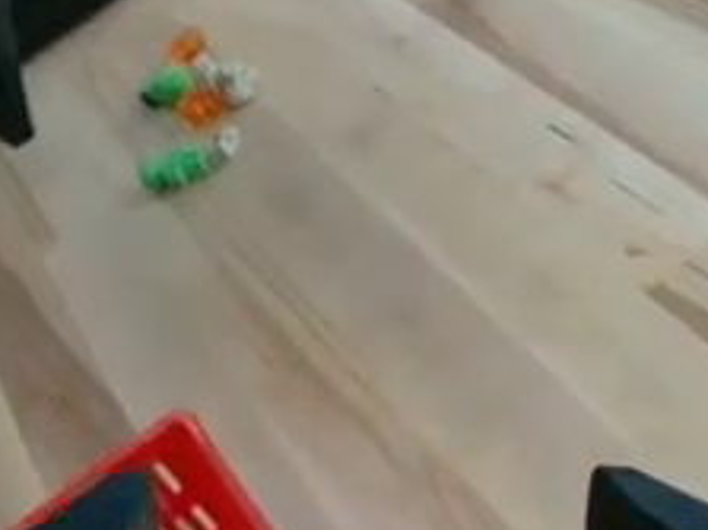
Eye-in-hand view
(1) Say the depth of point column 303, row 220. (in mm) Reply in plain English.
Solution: In this image, the depth of point column 303, row 220 is roughly 446 mm.
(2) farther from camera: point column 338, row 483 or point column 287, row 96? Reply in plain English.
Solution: Of point column 338, row 483 and point column 287, row 96, the more distant from the viewpoint is point column 287, row 96.
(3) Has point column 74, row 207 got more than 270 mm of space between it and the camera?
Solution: Yes
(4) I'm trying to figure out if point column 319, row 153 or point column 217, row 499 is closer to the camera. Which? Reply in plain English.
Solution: Of point column 319, row 153 and point column 217, row 499, the one in front from the camera's view is point column 217, row 499.
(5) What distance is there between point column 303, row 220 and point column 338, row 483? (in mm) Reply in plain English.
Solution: The distance of point column 303, row 220 from point column 338, row 483 is about 134 mm.
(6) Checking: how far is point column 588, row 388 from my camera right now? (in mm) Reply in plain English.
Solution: Measured from the camera, point column 588, row 388 is 345 mm away.
